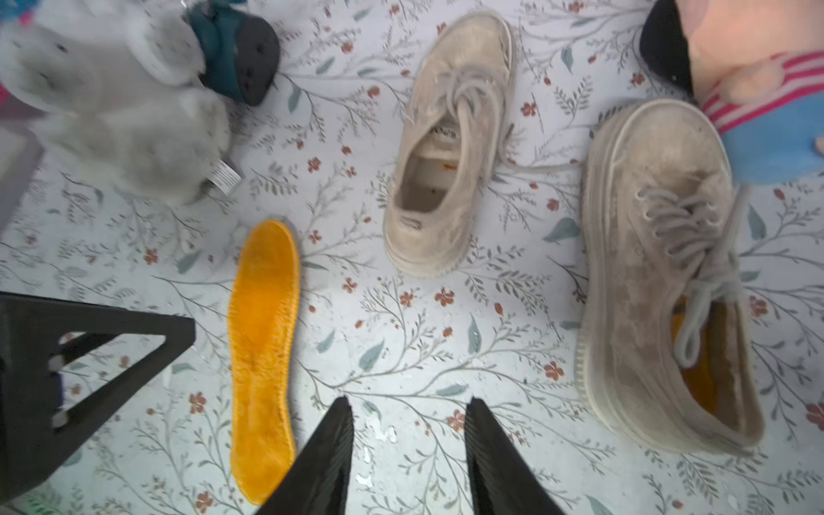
If I jog the gripper right, will it be heading away from the orange fuzzy insole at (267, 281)? Format: JSON -> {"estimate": true}
Straight-line distance from the fingertips of the gripper to the beige shoe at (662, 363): at most 9 cm? Format: JSON -> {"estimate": false}
Is the beige shoe supposed to come closer to the camera or go farther from the camera to get to the orange fuzzy insole? Format: JSON -> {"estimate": "farther"}
Toward the beige shoe, does the orange fuzzy insole need to move up or down in the image? Format: JSON -> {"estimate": "down"}
